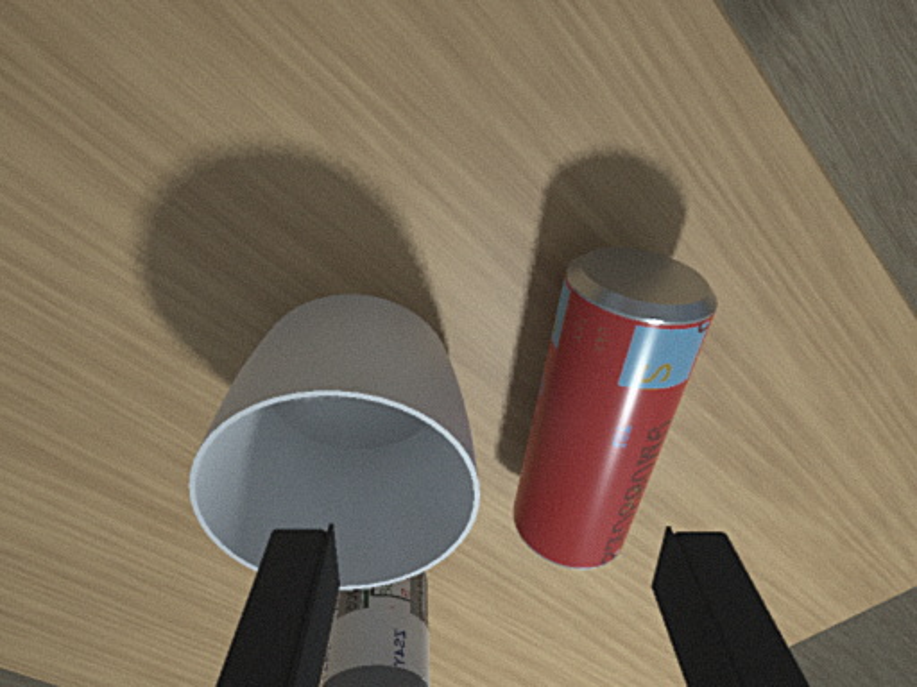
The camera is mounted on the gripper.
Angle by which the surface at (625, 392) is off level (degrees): 12
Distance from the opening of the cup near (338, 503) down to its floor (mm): 68
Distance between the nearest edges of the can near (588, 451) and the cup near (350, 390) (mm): 29
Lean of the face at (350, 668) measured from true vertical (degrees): 1
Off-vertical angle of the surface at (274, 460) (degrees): 7
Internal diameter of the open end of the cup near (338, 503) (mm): 92
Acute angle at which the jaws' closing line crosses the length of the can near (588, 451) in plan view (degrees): 85
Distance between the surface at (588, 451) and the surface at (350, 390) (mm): 97
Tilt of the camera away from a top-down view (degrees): 33
